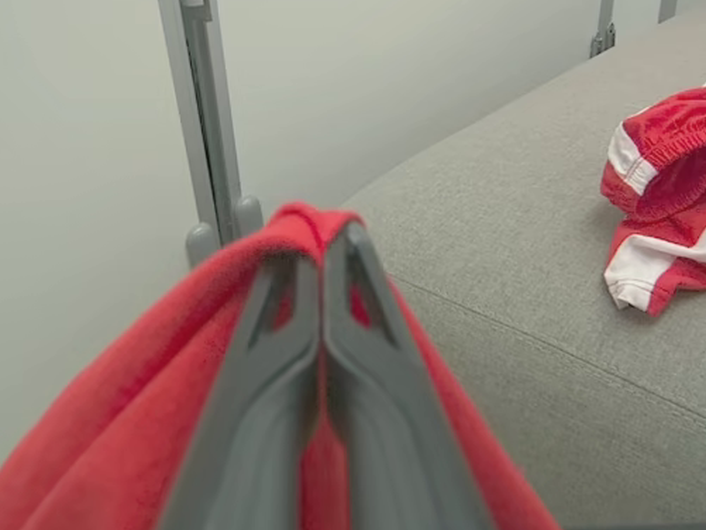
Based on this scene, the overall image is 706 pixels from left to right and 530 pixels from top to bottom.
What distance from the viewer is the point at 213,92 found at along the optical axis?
76.3cm

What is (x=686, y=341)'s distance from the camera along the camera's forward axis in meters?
0.42

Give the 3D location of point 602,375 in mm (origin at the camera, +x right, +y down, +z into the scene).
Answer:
(152, 67, 431)

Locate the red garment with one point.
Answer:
[113,471]

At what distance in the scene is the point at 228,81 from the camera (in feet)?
2.55

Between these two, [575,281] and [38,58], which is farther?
[38,58]

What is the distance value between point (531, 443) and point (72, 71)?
508 millimetres

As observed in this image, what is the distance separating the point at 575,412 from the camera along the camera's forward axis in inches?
17.28

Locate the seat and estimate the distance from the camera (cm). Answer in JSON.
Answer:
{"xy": [536, 272], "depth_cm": 49.1}

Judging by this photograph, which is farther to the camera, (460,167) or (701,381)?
(460,167)

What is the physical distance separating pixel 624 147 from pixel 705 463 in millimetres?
205

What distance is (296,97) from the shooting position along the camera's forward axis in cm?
86.6

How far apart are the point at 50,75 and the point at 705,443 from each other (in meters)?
0.58

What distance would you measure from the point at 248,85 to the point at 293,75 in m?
0.07

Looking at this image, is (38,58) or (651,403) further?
(38,58)

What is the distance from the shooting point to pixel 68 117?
0.64 meters

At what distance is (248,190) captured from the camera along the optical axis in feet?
2.83

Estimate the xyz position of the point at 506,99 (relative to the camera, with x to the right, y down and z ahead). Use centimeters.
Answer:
(29.2, -31.3, 128.4)

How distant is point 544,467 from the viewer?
46.1cm
